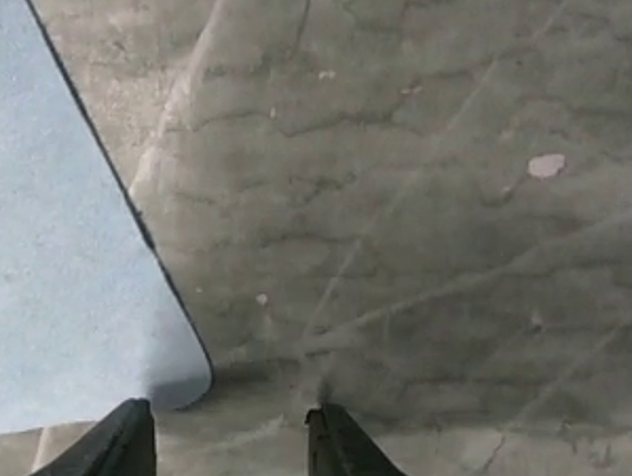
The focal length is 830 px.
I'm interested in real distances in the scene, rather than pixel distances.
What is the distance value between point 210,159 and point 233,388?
0.149 ft

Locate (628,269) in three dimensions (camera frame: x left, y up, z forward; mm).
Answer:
(-46, -5, 125)

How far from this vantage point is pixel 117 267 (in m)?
0.13

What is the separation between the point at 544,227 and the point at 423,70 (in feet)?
0.10

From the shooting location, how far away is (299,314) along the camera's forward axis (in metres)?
0.14

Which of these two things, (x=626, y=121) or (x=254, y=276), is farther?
(x=254, y=276)

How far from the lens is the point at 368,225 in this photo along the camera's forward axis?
125mm

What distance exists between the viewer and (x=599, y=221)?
12.1 centimetres

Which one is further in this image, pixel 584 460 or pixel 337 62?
pixel 584 460

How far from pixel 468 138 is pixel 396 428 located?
5.7 centimetres

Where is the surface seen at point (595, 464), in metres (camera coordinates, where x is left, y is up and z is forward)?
(-0.049, -0.040, 0.147)

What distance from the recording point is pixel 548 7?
0.10m

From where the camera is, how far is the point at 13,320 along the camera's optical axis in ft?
0.47

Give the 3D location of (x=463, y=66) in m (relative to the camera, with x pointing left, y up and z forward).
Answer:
(-0.019, 0.022, 0.110)

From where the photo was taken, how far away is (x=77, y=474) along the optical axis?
0.335 feet

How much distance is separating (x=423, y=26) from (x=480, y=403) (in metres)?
0.07

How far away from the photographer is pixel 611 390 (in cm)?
13.8

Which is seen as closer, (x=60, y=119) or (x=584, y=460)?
(x=60, y=119)

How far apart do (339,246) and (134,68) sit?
39 mm

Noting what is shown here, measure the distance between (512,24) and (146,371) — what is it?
84 mm

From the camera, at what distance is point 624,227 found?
121mm
